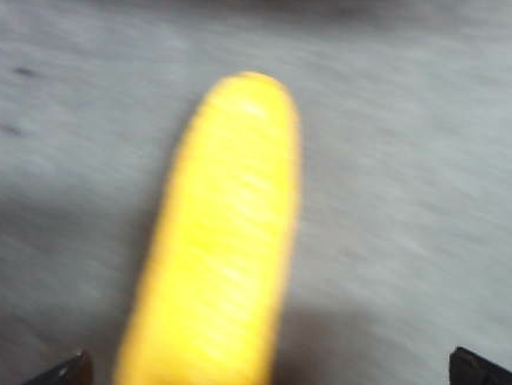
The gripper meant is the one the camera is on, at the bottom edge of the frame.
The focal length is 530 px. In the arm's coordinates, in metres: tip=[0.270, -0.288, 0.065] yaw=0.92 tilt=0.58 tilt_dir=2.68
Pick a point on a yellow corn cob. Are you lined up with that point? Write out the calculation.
Yellow corn cob: pixel (195, 353)
Spot straight below the gripper: (291, 369)
Error right in the picture: about -0.024 m
Error up in the picture: about 0.004 m
Picture right, in the arm's axes = (cos(yaw), sin(yaw)) = (cos(0.92), sin(0.92)) = (0.606, 0.796)
Picture up, in the arm's axes = (-sin(yaw), cos(yaw)) = (-0.796, 0.606)
Move = error right * picture right + error up * picture up = -0.024 * (0.606, 0.796) + 0.004 * (-0.796, 0.606) = (-0.018, -0.017) m
Target = tip + move = (0.270, -0.288) + (-0.018, -0.017) = (0.252, -0.305) m
Distance to move = sqrt((-0.018)^2 + (-0.017)^2) = 0.025 m
Lined up (within 0.02 m)? 0.025 >= 0.02, so no
